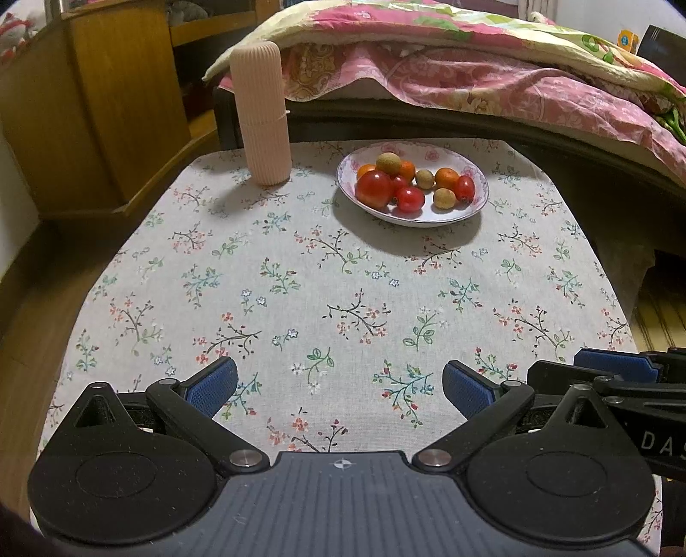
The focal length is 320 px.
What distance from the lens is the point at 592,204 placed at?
17.73 inches

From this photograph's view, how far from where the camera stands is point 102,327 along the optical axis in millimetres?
260

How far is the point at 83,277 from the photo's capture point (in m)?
0.656

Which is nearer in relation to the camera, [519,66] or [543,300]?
[543,300]

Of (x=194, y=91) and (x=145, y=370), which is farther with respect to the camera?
(x=194, y=91)

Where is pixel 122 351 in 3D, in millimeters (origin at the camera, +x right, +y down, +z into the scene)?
(-207, 59, 247)

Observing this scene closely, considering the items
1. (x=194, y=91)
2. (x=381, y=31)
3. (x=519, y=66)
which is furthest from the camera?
(x=194, y=91)

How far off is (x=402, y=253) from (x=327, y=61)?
0.293 meters

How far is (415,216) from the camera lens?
347 millimetres

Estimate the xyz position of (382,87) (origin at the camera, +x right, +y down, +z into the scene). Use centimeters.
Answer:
(5.6, -27.6, 37.6)

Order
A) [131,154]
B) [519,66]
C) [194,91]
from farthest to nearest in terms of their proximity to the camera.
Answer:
[194,91] → [131,154] → [519,66]

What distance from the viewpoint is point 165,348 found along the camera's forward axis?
0.831 ft

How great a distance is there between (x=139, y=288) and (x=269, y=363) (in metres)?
0.175

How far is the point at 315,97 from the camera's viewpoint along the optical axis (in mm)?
373

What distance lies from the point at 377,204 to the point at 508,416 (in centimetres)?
29.1

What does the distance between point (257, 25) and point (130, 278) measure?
4.348 feet

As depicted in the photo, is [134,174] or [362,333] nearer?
[362,333]

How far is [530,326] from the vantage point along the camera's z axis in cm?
25.9

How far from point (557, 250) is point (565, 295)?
70mm

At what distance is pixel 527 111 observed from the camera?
0.354 m

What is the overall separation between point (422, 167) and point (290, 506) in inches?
17.05

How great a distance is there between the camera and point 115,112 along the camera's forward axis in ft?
1.665

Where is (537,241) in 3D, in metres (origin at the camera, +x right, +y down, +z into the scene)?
(0.231, -0.056, 0.327)
